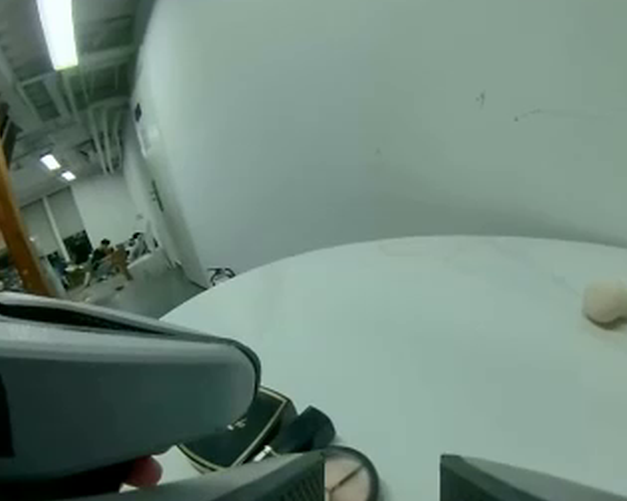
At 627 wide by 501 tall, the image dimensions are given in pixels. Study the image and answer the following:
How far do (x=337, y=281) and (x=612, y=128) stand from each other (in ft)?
1.395

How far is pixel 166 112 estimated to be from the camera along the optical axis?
200.7cm

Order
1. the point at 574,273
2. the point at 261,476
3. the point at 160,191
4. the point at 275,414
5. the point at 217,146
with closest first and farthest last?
the point at 261,476 < the point at 275,414 < the point at 574,273 < the point at 217,146 < the point at 160,191

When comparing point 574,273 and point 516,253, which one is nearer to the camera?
point 574,273

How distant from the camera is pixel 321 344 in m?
0.271

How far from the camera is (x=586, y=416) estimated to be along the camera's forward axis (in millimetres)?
112

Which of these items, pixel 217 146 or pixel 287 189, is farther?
pixel 217 146

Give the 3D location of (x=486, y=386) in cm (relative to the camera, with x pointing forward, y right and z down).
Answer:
(16.4, 11.5, 9.0)

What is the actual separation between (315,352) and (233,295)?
8.86 inches

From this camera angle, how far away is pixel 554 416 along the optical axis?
0.399 feet

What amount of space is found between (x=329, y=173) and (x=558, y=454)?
2.488 ft

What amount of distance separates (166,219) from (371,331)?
3.179 metres

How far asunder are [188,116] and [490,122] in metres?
1.630

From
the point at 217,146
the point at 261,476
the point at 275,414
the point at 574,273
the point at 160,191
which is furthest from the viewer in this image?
the point at 160,191

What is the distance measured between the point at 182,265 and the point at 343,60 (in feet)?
9.801

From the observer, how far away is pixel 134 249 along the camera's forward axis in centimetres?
467.9

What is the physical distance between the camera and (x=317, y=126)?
771 millimetres

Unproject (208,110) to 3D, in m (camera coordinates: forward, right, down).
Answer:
(1.365, -0.488, -0.638)

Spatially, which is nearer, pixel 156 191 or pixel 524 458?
pixel 524 458

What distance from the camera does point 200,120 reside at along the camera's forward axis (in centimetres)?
148.4

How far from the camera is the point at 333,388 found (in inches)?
8.29

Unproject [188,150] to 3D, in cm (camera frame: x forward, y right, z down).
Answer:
(179.0, -74.3, -59.8)

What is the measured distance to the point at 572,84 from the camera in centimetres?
29.6
